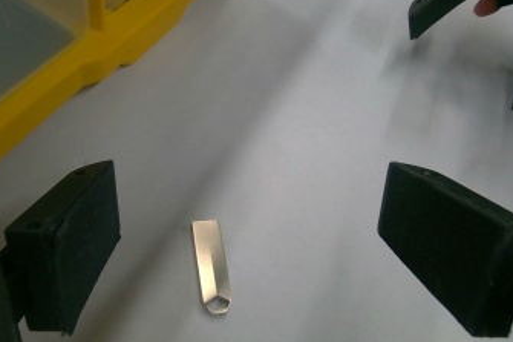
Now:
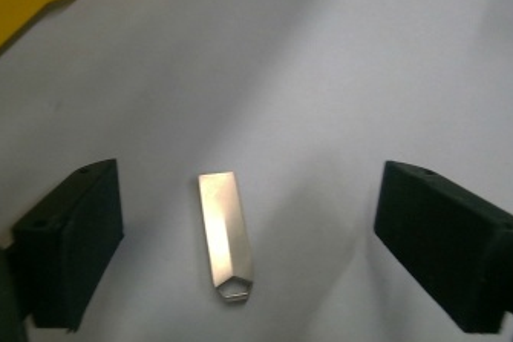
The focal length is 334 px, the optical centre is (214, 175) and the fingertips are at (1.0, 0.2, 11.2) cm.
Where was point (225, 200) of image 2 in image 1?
[211, 240]
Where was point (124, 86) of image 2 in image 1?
[135, 151]
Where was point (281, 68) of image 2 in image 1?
[252, 143]
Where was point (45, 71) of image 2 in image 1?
[75, 136]
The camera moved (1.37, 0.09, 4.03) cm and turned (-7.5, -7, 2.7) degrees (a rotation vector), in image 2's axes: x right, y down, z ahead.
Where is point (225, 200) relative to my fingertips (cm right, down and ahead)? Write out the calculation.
In image 1: (211, 240)
Lens distortion: small
Without the rotation = (211, 240) rotated by (7.5, 7, -2.7) degrees = (254, 195)
Parallax in x = 254 - 225 = 29 px
Pixels from centre = 254 - 214 = 40 px
Depth = (focal length · move right - pixels from centre · move ahead) / parallax = (334 · 1.37 - 40 · 4.03) / 29 = (457.58 - 161.2) / 29 = 296.38 / 29 = 10.2 cm
Right of the camera = (x - centre x) · depth / focal length = (225 - 214) · 10.2 / 334 = 0.3 cm
Down from the camera = (y - centre y) · depth / focal length = (200 - 175) · 10.2 / 334 = 0.8 cm
Offset = (right, down, depth) - fingertips = (0.3, 0.8, 10.2) - (1.0, 0.2, 11.2) = (-0.7, 0.6, -1.0) cm
Between the fingers? yes
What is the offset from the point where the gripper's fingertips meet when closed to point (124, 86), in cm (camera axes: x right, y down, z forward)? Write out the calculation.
In image 1: (135, 151)
Lens distortion: small
Without the rotation = (135, 151) rotated by (7.5, 7, -2.7) degrees = (174, 110)
Parallax in x = 174 - 124 = 50 px
Pixels from centre = 174 - 214 = -40 px
Depth = (focal length · move right - pixels from centre · move ahead) / parallax = (334 · 1.37 - (-40) · 4.03) / 50 = (457.58 - (-161.2)) / 50 = 618.78 / 50 = 12.4 cm
Right of the camera = (x - centre x) · depth / focal length = (124 - 214) · 12.4 / 334 = -3.3 cm
Down from the camera = (y - centre y) · depth / focal length = (86 - 175) · 12.4 / 334 = -3.3 cm
Offset = (right, down, depth) - fingertips = (-3.3, -3.3, 12.4) - (1.0, 0.2, 11.2) = (-4.3, -3.5, 1.2) cm
Between the fingers? no
